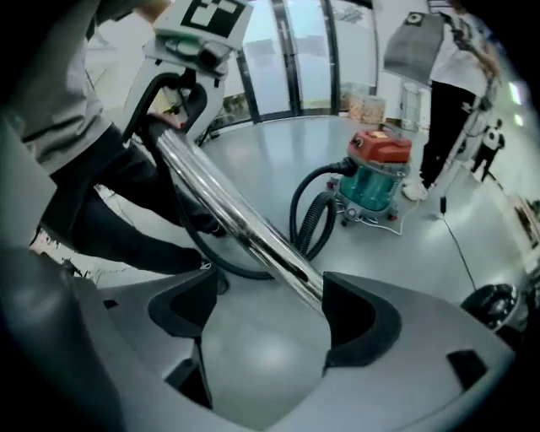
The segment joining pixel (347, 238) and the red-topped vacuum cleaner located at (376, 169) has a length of 14.5 inches.
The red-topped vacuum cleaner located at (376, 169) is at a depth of 16.2 inches.
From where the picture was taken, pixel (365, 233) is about 23.3 inches away.
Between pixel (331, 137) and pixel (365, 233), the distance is 53.5 inches.
